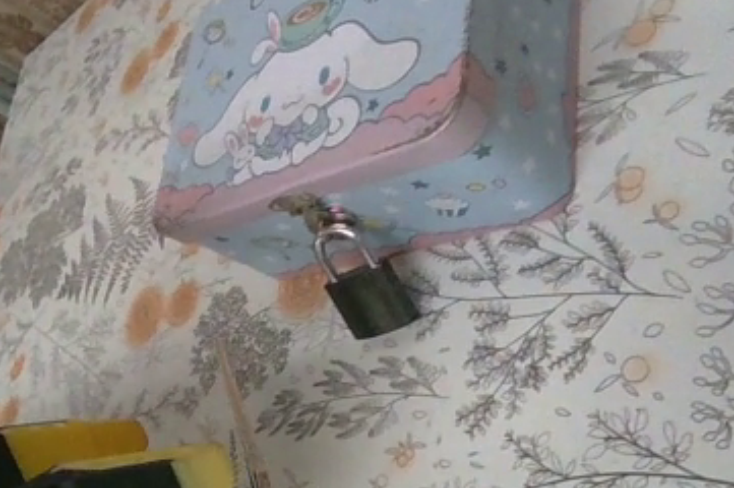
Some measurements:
What's the physical length of the padlock @ (371, 297), in inches?
Answer: about 2.0 inches
